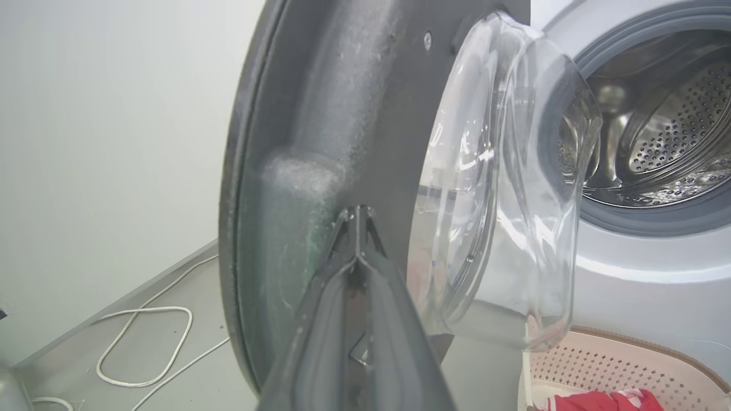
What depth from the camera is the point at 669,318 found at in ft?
1.546

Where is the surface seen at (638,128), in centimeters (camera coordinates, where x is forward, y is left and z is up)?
(68.1, -70.4, 17.6)

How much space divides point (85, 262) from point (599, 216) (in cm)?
110.7

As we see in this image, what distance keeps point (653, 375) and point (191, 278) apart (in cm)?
117.3

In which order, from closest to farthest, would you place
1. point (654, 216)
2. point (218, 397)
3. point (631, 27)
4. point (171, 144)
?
point (631, 27)
point (654, 216)
point (218, 397)
point (171, 144)

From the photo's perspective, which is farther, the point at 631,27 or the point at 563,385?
the point at 563,385

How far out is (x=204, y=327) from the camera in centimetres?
73.8

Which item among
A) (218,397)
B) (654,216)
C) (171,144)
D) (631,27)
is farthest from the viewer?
(171,144)

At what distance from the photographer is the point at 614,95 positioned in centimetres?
68.0

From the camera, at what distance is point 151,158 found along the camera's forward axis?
0.686 m

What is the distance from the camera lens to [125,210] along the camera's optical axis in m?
0.681

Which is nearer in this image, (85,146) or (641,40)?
(641,40)

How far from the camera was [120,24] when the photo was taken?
554mm

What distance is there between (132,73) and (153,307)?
0.648 meters

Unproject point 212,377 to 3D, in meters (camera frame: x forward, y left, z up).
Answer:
(0.620, 0.340, -0.409)

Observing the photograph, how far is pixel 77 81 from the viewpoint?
537 mm

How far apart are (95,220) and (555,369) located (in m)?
1.051

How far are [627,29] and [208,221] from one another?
3.336 ft

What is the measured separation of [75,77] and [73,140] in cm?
12.8

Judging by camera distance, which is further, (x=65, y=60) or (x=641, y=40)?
(x=65, y=60)

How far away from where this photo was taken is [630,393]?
1.572 feet

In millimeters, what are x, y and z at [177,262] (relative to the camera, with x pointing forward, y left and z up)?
(825, 549, -196)

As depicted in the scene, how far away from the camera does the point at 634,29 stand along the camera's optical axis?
0.361 metres
